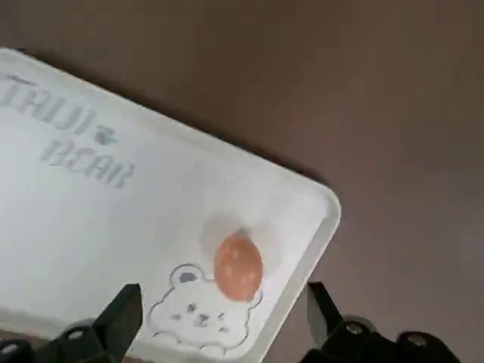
### What is the distance that the fingertips are from the egg at (237, 261) (mm)?
85

### What is the distance that the fingertips are from the tray at (118, 194) (mm)?
135

